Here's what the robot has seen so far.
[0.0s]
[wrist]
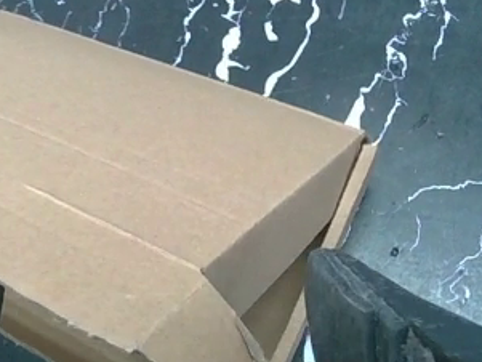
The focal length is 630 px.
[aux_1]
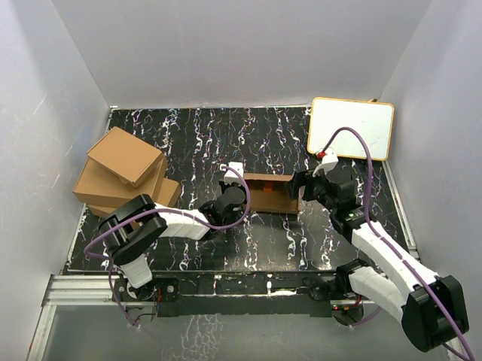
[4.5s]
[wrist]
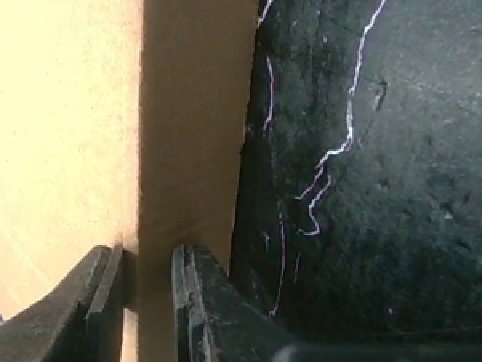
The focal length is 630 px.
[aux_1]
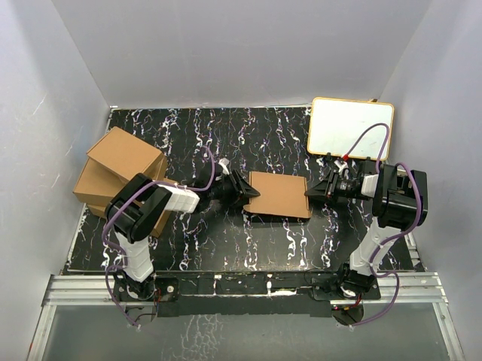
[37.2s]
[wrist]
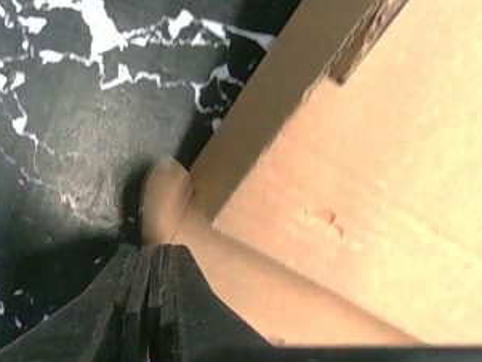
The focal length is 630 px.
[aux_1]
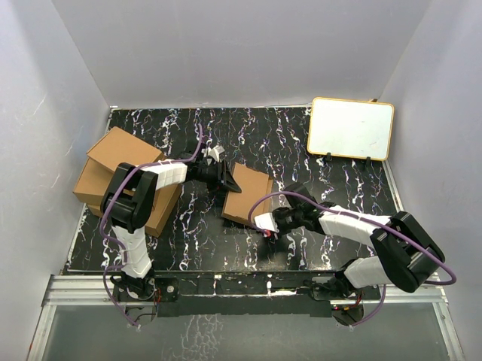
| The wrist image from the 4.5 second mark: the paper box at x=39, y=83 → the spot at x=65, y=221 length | 4 centimetres. |
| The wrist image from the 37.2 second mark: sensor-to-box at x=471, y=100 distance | 14 centimetres. |
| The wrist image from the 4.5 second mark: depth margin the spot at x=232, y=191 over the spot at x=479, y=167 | 6 centimetres. |
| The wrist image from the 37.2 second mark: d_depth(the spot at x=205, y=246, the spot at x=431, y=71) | 2 centimetres. |
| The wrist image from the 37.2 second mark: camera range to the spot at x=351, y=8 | 13 centimetres. |
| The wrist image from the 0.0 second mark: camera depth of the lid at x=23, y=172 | 16 centimetres. |
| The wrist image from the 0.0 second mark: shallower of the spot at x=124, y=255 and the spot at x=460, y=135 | The spot at x=124, y=255. |
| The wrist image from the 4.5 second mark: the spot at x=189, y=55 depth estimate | 13 centimetres. |
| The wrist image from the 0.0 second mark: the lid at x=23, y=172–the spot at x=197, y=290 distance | 6 centimetres. |
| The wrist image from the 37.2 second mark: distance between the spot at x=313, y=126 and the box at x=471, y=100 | 3 centimetres. |
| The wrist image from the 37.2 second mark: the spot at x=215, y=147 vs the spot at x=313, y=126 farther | The spot at x=215, y=147. |
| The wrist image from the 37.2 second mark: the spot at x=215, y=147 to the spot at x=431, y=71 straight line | 5 centimetres. |
